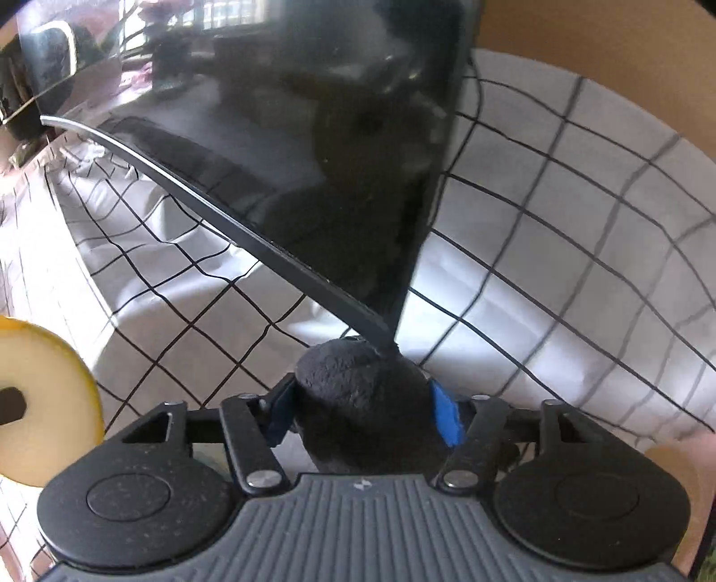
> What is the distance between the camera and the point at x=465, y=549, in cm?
about 4.1 cm
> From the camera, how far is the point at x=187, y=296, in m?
about 0.174 m
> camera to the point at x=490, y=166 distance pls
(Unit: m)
about 0.159 m
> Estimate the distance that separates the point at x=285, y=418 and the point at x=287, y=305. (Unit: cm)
about 10.2 cm
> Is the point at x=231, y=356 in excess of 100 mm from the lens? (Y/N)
Y
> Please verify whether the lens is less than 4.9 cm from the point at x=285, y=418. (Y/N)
N
